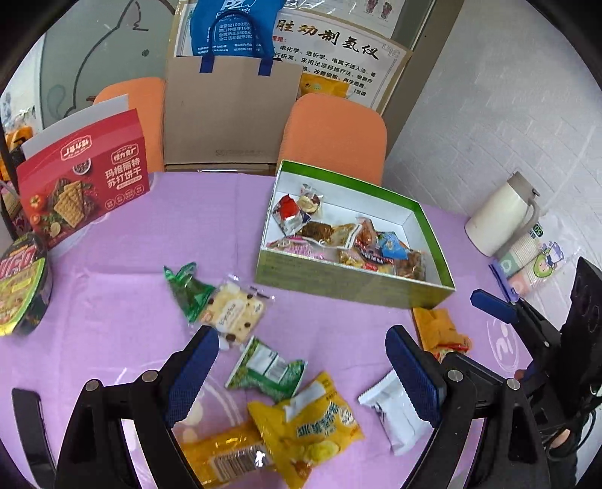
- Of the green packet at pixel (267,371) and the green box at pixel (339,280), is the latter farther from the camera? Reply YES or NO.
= YES
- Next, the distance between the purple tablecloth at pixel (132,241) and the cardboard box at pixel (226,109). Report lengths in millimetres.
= 544
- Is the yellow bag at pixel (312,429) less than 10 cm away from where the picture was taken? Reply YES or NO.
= NO
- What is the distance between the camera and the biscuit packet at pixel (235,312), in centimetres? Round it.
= 24
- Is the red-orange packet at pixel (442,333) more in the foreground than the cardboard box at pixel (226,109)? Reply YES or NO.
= YES
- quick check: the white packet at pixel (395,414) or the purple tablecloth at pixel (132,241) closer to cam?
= white packet
